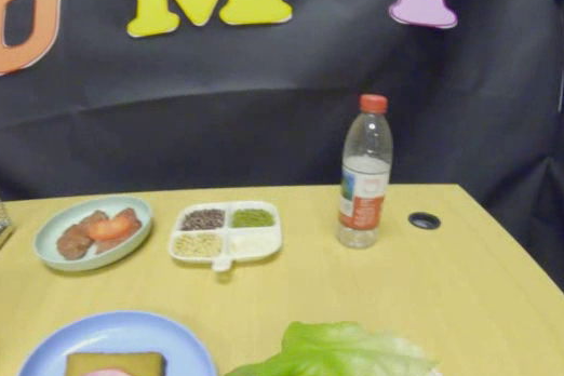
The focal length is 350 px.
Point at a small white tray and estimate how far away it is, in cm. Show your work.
Location: (250, 243)
Edge pixels: (170, 236), (281, 236)
Span in the image = 281 - 170 = 111 px
Real span: about 16.8 cm
Depth = focal length * real span / span in the image = 350 * 16.8 / 111 = 53.0 cm
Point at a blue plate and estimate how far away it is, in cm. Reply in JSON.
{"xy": [115, 332], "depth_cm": 33.0}
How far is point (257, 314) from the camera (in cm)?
38.2
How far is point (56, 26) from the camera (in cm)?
53.4
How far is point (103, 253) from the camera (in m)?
0.445
